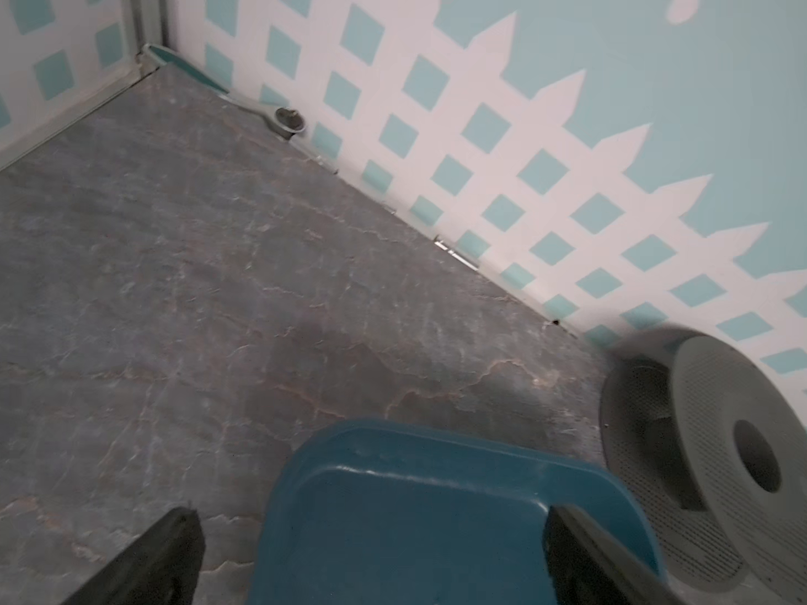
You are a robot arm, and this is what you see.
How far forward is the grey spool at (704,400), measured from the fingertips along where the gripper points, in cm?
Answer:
18.4 cm.
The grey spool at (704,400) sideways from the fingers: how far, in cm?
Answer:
28.2 cm right.
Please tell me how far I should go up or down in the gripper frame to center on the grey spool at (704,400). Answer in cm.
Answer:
10.7 cm down.
